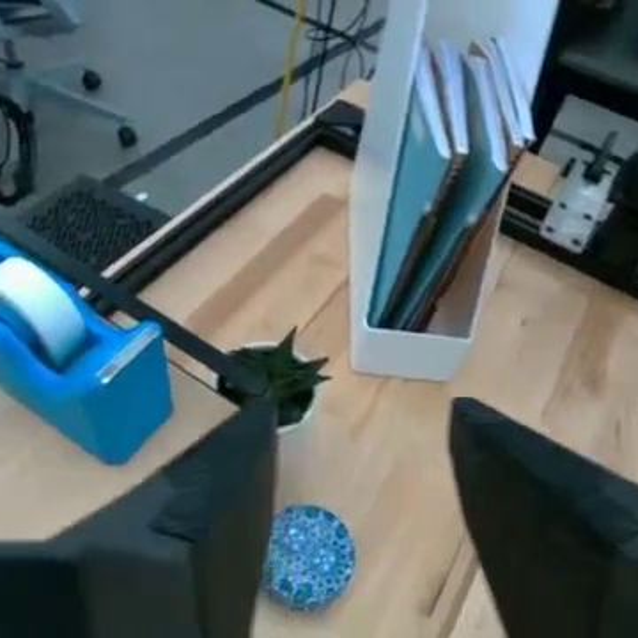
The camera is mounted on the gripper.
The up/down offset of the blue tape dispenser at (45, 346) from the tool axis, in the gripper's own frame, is 4.0 cm down.
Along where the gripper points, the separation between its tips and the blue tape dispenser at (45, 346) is 13.8 cm.
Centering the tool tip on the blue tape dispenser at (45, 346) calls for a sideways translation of 13.1 cm to the left.
